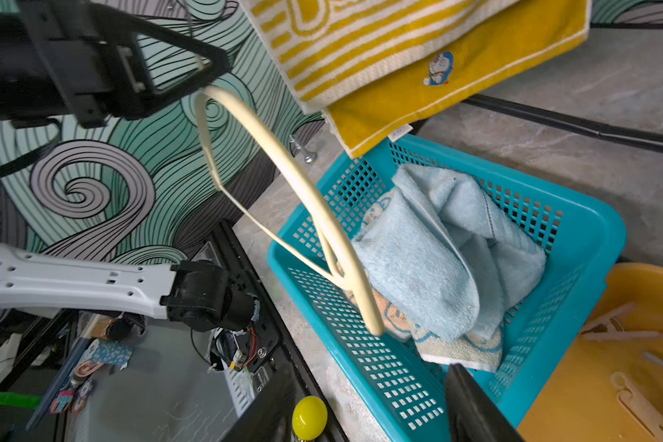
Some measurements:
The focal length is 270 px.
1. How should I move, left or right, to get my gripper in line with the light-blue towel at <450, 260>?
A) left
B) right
B)
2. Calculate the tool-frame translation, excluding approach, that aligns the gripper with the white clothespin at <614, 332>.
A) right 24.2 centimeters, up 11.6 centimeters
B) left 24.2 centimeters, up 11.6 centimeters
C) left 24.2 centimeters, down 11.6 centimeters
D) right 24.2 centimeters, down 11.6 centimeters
D)
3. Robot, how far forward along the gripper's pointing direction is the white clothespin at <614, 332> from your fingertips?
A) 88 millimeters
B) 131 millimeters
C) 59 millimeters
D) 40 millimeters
B)
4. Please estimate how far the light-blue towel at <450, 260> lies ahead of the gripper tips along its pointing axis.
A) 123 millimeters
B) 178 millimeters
B)
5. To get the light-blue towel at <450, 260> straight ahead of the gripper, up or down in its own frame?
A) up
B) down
B)
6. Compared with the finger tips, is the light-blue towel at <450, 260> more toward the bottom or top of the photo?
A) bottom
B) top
B)
